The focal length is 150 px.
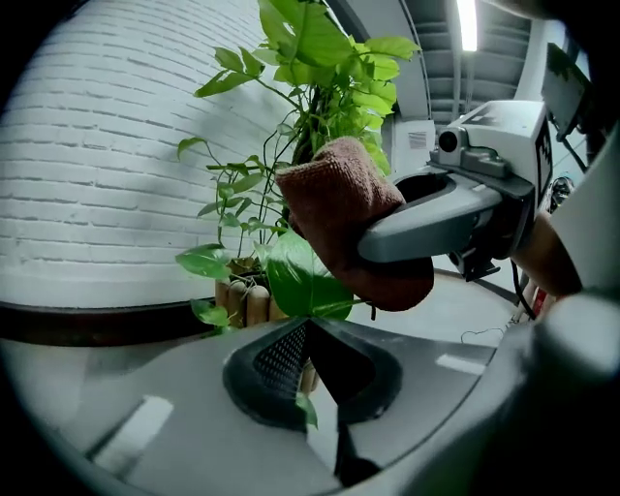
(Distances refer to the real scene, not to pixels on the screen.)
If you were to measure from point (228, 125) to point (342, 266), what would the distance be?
78.1cm

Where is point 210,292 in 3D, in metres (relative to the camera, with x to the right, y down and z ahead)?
(-0.455, 0.213, 0.575)

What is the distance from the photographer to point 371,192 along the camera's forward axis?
3.22 inches

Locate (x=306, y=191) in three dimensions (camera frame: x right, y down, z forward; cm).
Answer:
(-0.2, -2.7, 7.1)

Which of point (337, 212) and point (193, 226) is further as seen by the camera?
point (193, 226)

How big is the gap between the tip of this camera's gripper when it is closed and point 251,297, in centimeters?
22.3

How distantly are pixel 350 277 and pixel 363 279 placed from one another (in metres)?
0.01

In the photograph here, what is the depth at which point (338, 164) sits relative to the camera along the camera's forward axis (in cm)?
6.4

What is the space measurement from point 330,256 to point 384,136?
3.13 metres

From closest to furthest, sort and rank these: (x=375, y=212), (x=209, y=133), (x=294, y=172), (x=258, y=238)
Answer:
(x=294, y=172) < (x=375, y=212) < (x=209, y=133) < (x=258, y=238)

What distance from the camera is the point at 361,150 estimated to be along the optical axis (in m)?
0.08

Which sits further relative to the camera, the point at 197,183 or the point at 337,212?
the point at 197,183

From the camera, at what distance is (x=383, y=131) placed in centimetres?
212.6

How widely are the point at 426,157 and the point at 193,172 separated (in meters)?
4.26

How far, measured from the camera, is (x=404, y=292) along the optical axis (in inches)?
4.37

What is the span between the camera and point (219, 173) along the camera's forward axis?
532 mm

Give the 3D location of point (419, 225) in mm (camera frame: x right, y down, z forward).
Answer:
(73, -14, 84)

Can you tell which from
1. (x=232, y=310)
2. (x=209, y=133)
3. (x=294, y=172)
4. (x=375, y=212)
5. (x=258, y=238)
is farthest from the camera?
(x=258, y=238)

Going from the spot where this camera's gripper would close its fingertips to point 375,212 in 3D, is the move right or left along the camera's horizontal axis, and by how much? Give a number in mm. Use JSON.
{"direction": "right", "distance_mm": 36}

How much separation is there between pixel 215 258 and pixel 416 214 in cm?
28.9

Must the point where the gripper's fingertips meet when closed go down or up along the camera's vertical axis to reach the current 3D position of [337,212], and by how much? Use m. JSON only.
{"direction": "up", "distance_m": 0.072}

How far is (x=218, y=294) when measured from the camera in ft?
1.05

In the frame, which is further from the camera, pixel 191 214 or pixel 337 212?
pixel 191 214

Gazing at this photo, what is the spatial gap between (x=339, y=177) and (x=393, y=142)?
310.2cm

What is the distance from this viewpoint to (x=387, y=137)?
2103 mm

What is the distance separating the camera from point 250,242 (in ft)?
2.36

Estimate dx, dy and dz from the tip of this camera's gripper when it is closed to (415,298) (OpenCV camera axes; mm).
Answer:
(85, -5, 1)
